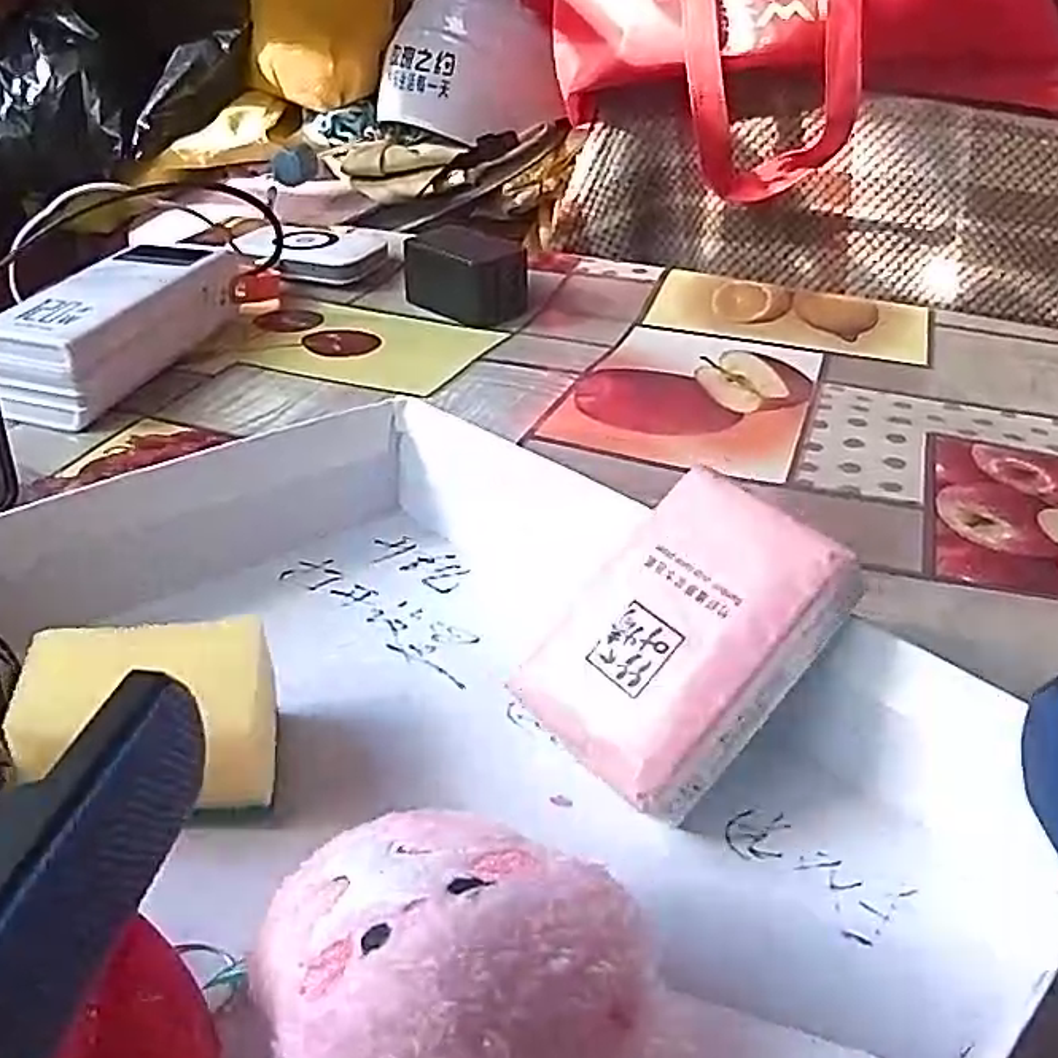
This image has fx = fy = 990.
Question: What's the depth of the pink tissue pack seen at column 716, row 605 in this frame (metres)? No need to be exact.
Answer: 0.21 metres

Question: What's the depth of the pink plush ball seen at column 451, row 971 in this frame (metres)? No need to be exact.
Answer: 0.12 metres

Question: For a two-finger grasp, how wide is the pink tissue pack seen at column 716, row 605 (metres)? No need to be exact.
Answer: 0.05 metres

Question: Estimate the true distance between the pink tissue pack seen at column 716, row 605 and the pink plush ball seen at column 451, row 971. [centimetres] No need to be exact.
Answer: 11 centimetres

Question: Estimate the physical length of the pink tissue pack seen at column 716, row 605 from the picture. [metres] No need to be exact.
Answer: 0.07 metres

